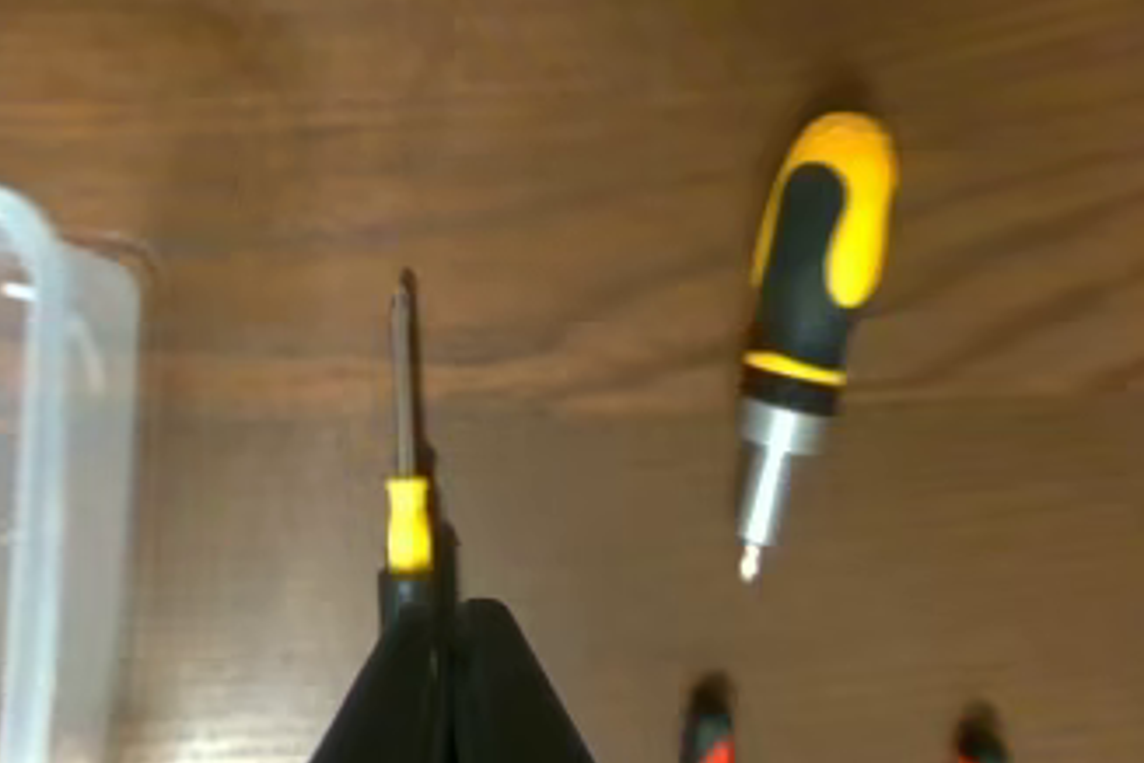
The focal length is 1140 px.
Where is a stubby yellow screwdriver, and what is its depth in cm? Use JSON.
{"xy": [823, 232], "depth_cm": 27.8}
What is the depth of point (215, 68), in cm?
31.1
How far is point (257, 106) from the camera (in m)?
0.310
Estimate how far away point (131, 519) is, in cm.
30.6
